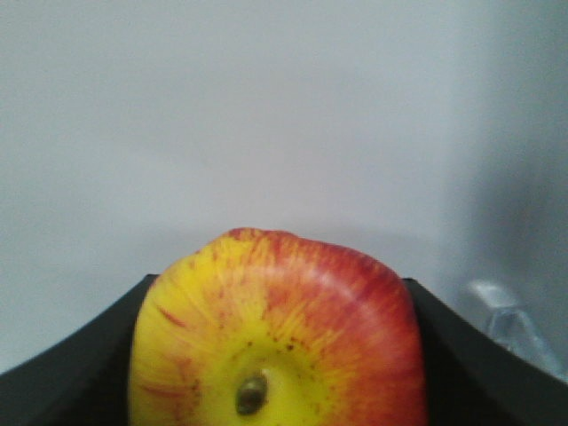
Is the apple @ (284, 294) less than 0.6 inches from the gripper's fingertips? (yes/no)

No.

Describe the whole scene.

A red and yellow fruit fills the lower middle of the view, with dark gripper parts on either side of it. The background is a plain, blurry pale grey surface that gets darker toward the right. A small clear, shiny item sits near the lower right edge.

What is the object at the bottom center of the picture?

A red and yellow apple

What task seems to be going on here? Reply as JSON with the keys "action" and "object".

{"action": "grasping or holding", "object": "apple"}

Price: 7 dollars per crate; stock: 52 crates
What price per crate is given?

The price given is 7 dollars per crate.

